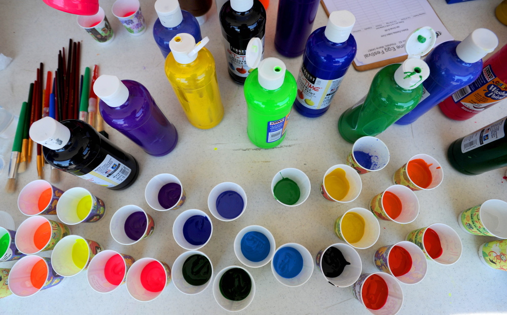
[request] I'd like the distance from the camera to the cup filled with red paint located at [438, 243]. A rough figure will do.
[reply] Somewhere near 40 centimeters.
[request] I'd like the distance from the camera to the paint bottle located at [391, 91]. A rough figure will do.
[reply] Somewhere near 37 centimeters.
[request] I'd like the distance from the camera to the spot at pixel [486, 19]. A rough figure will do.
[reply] Somewhere near 55 centimeters.
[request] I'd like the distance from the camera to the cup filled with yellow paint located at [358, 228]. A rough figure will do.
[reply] Somewhere near 41 centimeters.
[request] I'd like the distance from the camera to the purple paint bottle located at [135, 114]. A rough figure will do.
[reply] Somewhere near 36 centimeters.
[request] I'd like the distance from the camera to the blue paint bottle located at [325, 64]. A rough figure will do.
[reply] Somewhere near 37 centimeters.
